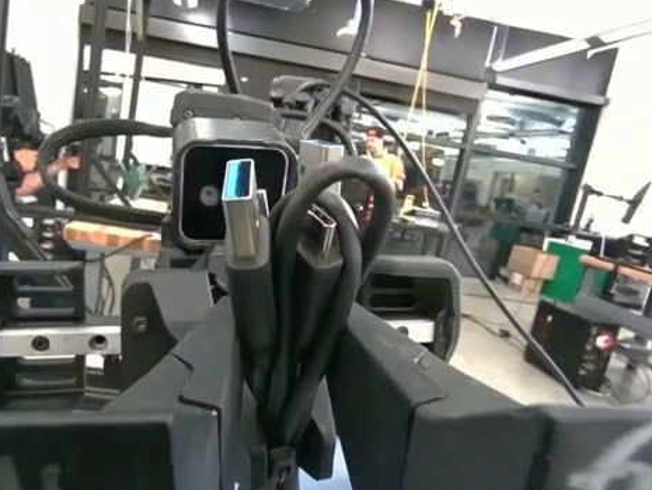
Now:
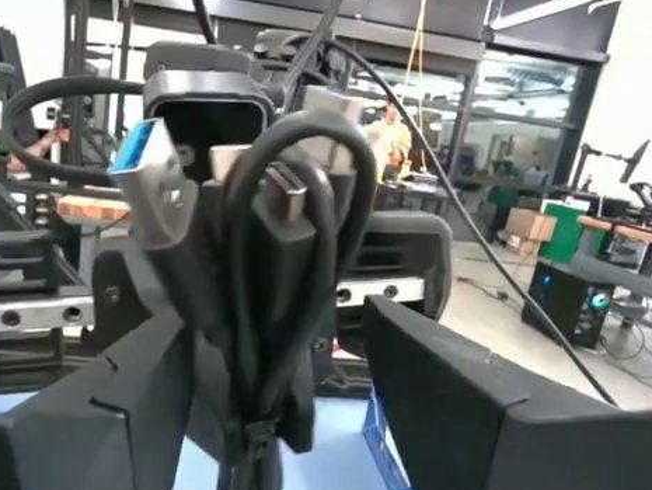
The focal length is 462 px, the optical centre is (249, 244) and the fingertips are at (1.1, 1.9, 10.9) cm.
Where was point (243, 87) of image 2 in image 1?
[268, 136]
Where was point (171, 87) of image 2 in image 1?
[202, 134]
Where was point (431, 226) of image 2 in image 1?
[442, 271]
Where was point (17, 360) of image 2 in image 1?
[40, 385]
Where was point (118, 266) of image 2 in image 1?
[146, 296]
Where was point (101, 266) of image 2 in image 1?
[130, 296]
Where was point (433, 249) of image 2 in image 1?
[444, 293]
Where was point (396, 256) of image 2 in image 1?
[407, 298]
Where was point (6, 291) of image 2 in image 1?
[37, 317]
